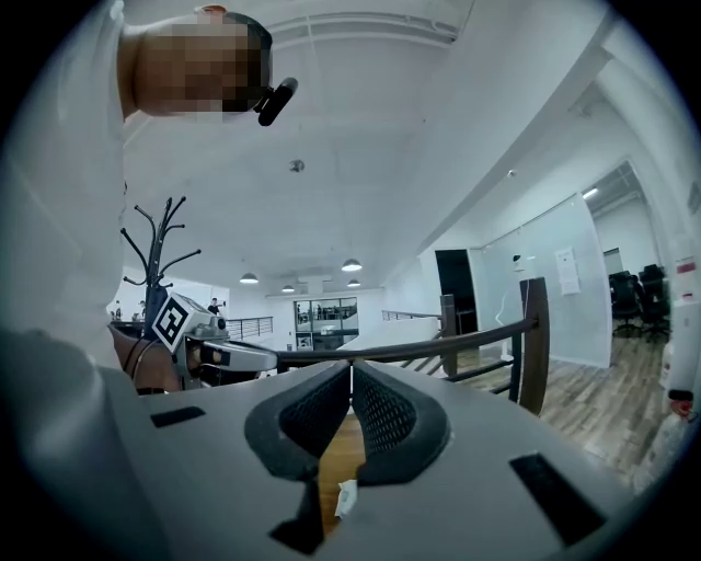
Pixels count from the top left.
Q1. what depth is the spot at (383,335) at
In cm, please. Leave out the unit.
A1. 224.3

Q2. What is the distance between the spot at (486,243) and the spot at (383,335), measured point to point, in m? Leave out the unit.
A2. 3.260

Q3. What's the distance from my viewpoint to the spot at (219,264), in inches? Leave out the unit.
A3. 167.5

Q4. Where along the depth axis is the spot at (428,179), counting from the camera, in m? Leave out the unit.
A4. 1.977

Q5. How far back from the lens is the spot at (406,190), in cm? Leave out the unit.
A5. 281.8

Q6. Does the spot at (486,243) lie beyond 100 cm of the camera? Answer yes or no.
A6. Yes

